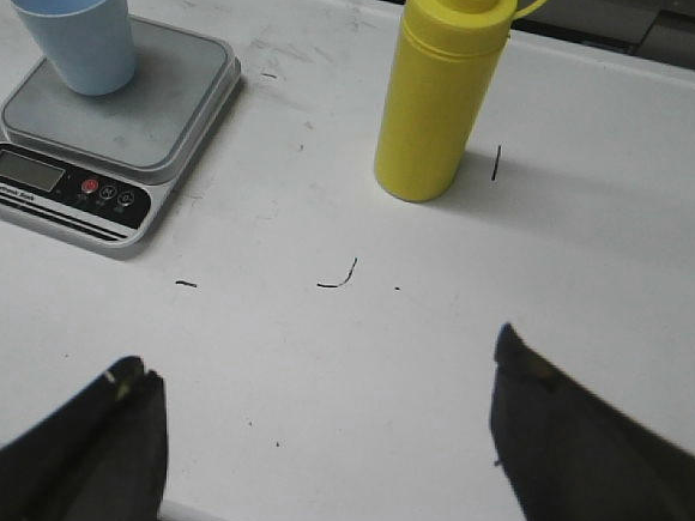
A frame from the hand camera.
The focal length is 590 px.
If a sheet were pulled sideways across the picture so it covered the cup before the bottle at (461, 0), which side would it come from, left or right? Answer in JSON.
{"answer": "left"}
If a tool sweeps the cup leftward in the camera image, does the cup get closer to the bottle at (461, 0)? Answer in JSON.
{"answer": "no"}
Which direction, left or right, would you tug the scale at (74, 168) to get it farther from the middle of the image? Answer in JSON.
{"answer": "left"}
